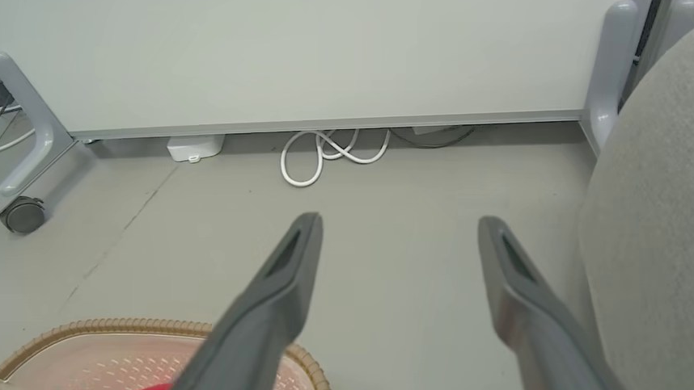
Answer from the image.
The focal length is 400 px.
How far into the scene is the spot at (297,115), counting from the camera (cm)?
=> 68.9 cm.
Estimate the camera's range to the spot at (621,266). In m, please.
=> 0.257 m.
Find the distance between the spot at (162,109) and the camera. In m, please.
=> 0.732 m.
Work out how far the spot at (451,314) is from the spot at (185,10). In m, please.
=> 0.555 m.
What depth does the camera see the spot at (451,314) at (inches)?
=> 18.4 in.
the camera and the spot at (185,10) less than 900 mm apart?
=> Yes.
